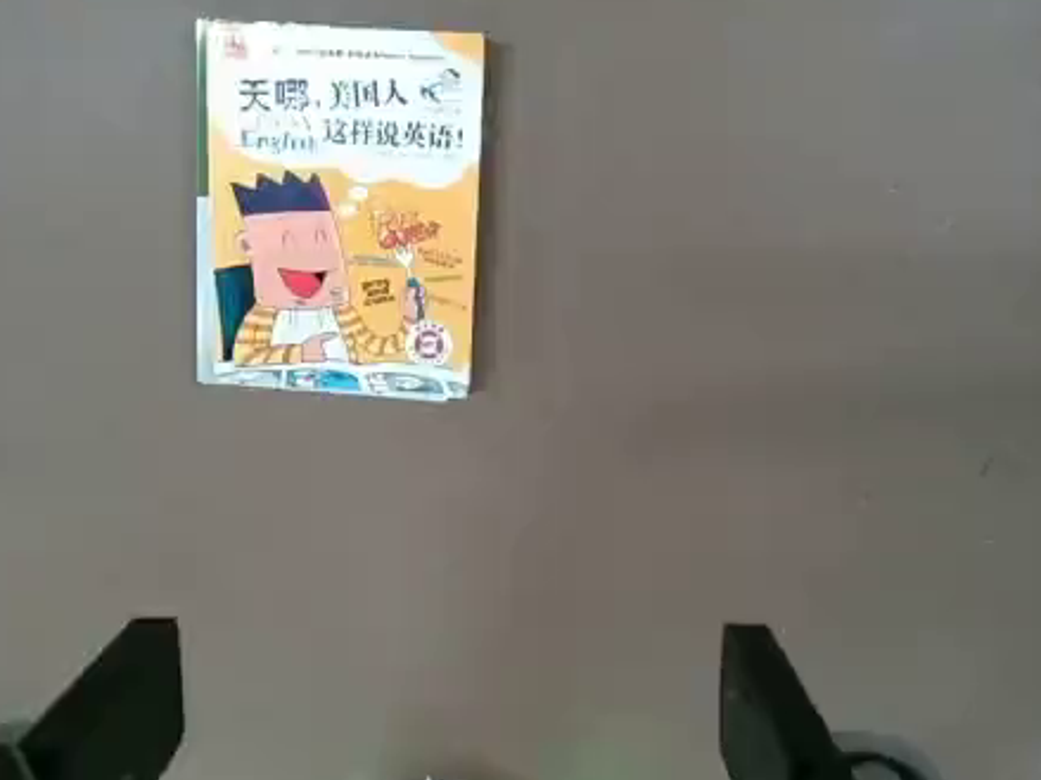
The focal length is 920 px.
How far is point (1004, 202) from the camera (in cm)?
60.9
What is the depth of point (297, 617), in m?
0.691
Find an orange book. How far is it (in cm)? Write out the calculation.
Pixel: (340, 209)
Endpoints: (326, 392), (343, 29)
Size in pixels = √((343 − 326)² + (392 − 29)²) = 363 px
Real size ≈ 23.6 cm
Depth = focal length × real size ÷ size in pixels = 920 × 23.6 ÷ 363 = 59.8 cm
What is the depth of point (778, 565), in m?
0.670
